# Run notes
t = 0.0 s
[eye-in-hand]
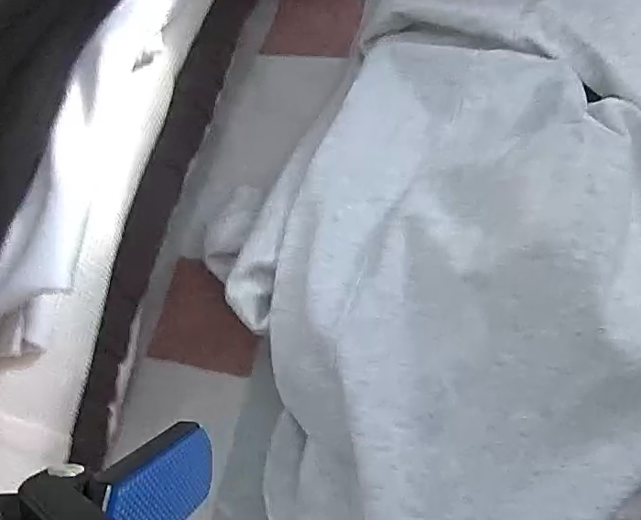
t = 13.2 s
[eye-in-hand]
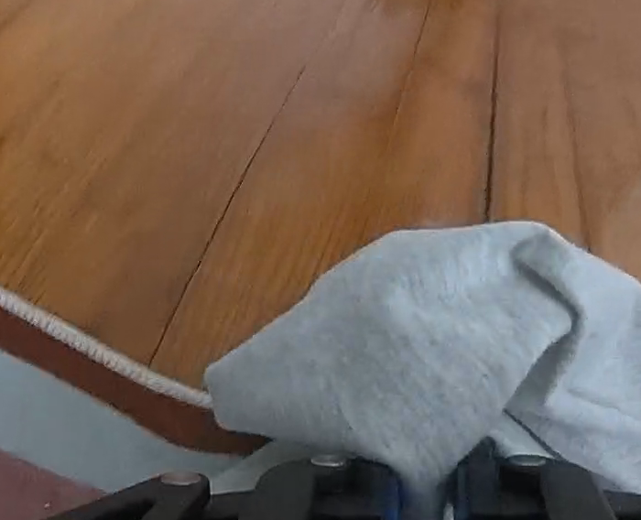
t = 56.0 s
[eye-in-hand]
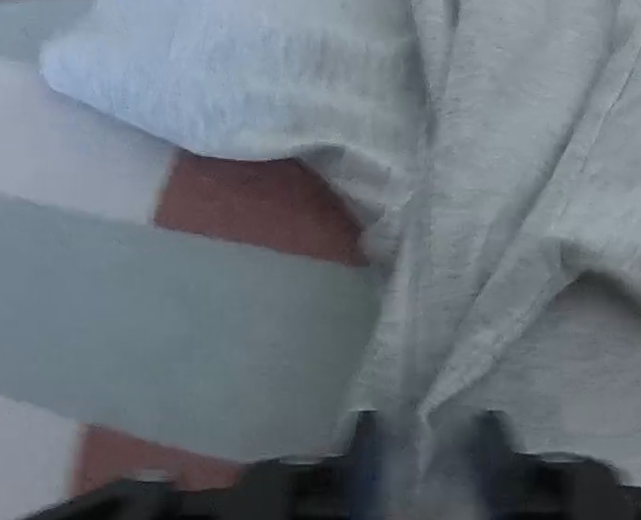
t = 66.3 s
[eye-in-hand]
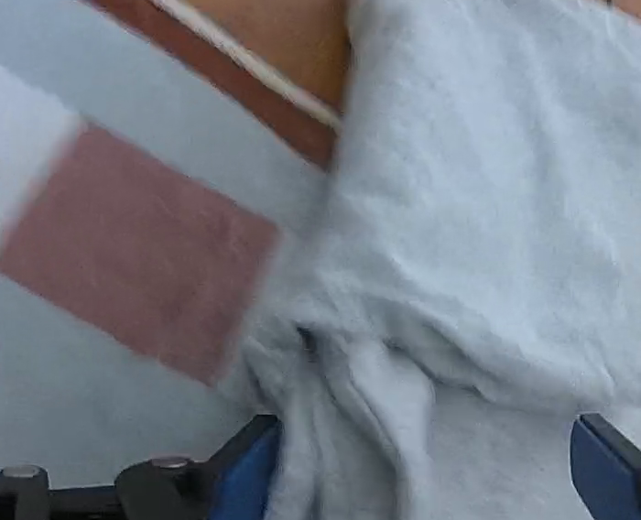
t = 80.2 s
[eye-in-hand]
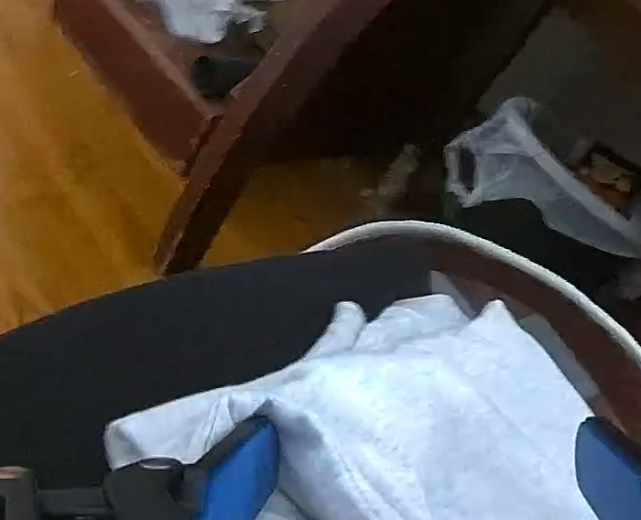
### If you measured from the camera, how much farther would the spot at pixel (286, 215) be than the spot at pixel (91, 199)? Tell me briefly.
About 16.4cm further away.

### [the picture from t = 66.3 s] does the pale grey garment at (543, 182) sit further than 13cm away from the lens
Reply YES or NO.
YES

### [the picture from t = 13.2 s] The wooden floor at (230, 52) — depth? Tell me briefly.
That's 43.0cm.

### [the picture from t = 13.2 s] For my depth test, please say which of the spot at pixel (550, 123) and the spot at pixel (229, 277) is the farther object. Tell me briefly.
The spot at pixel (550, 123) lies farther out.

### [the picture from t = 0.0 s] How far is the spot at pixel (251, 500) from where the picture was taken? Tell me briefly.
I'd estimate 34.8cm.

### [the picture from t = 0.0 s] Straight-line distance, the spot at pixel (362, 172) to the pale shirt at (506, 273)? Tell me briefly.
Roughly 11.3cm.

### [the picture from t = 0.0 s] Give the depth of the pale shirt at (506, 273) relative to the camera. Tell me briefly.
Depth: 28.9cm.

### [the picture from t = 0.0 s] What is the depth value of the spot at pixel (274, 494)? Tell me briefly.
Roughly 33.2cm.

